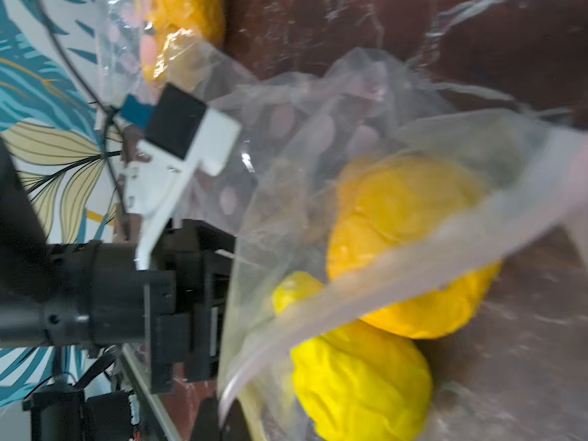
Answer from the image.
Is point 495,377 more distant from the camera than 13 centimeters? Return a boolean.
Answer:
True
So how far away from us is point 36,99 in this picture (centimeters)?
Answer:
Roughly 51.9 centimeters
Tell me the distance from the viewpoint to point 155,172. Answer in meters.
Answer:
Roughly 0.176 meters
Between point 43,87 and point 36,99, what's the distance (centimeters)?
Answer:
Roughly 2.4 centimeters
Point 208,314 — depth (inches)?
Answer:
Roughly 6.8 inches
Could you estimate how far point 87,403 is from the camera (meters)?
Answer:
Roughly 0.407 meters
